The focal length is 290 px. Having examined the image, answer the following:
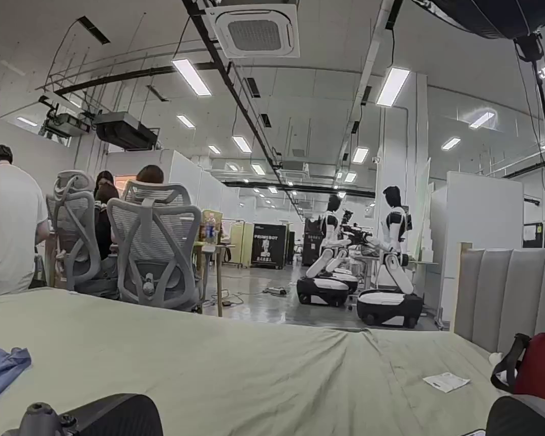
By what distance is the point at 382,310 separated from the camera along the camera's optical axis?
267.9 centimetres

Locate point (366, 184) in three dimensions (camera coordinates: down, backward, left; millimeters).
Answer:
(-905, -7129, -2392)

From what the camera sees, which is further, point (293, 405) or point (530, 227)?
point (530, 227)

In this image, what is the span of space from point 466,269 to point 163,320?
3.776 feet

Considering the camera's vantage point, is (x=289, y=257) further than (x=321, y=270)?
Yes

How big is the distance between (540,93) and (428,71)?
5339mm

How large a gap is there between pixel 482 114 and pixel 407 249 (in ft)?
16.40

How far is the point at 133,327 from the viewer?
0.85m

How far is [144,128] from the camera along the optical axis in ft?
21.99

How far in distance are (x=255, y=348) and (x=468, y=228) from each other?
2.86m

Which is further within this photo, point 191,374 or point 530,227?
point 530,227

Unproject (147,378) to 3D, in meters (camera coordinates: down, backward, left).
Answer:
(0.325, -0.522, 0.281)

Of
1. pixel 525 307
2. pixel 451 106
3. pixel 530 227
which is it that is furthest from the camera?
pixel 451 106

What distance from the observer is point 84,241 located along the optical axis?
1.66 meters

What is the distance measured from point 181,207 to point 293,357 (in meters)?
0.95

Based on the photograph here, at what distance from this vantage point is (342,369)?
2.099 ft

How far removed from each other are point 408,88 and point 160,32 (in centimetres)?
528.5

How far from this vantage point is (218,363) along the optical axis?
648 mm

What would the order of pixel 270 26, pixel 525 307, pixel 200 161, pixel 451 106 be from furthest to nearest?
1. pixel 200 161
2. pixel 451 106
3. pixel 270 26
4. pixel 525 307

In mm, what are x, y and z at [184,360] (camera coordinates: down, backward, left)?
(340, -642, 231)

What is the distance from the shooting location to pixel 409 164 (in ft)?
18.13

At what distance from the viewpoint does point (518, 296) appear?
58.2cm

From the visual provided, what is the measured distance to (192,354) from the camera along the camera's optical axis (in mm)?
687
